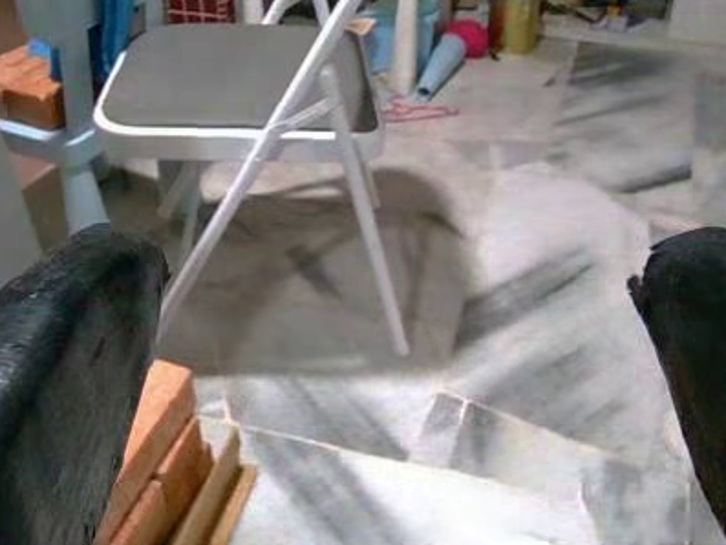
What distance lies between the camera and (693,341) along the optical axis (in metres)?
0.091

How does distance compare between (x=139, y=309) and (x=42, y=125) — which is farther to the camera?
(x=42, y=125)

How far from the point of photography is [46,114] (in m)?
1.087

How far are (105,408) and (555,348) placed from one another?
3.852ft

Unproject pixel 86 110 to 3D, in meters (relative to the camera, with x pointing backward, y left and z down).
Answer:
(-1.109, 0.430, -0.252)

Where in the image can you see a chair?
(291,75)

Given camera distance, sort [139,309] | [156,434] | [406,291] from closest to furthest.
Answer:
[139,309] → [156,434] → [406,291]

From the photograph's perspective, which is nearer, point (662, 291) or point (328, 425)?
point (662, 291)

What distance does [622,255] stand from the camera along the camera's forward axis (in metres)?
1.396

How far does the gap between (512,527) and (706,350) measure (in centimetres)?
94.1

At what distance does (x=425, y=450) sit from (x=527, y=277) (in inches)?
16.96

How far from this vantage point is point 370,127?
952 mm

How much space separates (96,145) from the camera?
1102 millimetres

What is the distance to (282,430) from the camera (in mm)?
1062

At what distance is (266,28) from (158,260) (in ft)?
3.701

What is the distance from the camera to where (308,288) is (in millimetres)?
1288

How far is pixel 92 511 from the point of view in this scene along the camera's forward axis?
8.2 cm

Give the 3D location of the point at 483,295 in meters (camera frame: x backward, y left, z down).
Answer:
(-1.295, -0.209, 0.038)
